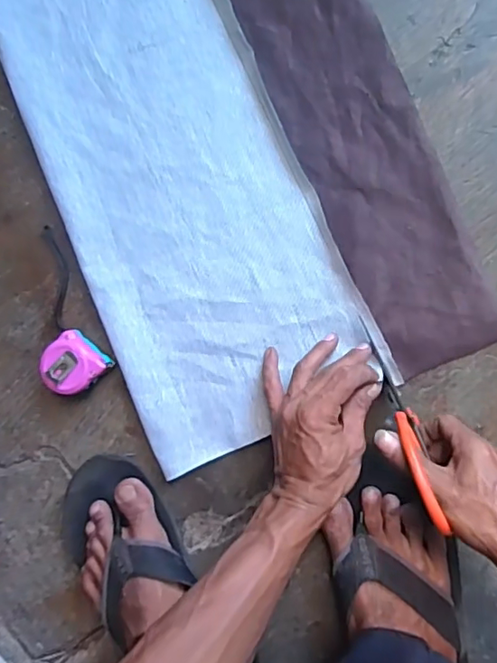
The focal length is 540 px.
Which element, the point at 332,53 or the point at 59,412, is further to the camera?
the point at 59,412

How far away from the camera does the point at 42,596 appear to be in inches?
24.59

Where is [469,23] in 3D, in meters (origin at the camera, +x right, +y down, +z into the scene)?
(0.227, -0.317, 0.502)

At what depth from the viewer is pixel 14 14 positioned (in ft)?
1.825

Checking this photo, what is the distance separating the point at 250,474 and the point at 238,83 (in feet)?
1.334

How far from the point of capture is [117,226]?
0.571 metres

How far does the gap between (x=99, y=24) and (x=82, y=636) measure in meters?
0.650

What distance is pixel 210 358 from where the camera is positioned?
56.5cm

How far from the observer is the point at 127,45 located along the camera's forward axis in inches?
21.59

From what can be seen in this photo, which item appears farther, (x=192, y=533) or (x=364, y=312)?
(x=192, y=533)

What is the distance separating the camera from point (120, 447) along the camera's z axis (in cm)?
59.3

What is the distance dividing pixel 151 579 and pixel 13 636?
197 millimetres

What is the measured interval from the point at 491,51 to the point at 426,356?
1.040 feet

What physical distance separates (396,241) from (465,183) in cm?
9.2

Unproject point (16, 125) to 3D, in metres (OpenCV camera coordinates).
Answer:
(-0.253, -0.228, 0.577)

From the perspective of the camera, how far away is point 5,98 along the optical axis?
576mm

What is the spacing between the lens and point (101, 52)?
552mm

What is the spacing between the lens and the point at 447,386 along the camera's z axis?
53.6 centimetres

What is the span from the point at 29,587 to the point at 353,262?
484 mm

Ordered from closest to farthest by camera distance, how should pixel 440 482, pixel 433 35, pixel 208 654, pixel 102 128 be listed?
pixel 208 654
pixel 440 482
pixel 433 35
pixel 102 128

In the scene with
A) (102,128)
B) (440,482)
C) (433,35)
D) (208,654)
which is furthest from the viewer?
(102,128)

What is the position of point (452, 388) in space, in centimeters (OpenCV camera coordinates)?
(20.3, 5.4, 53.5)
